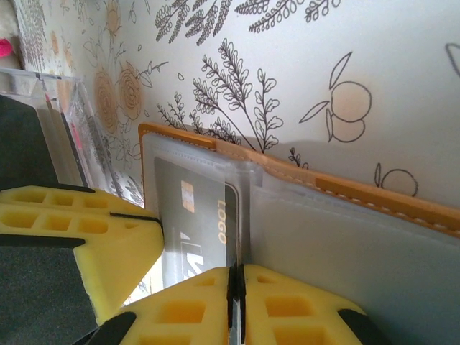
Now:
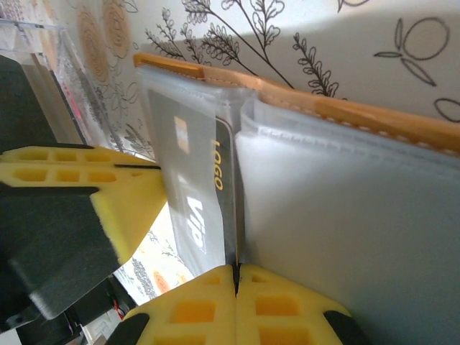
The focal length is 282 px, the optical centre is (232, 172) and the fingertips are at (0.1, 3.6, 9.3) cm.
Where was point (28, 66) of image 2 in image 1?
[41, 110]
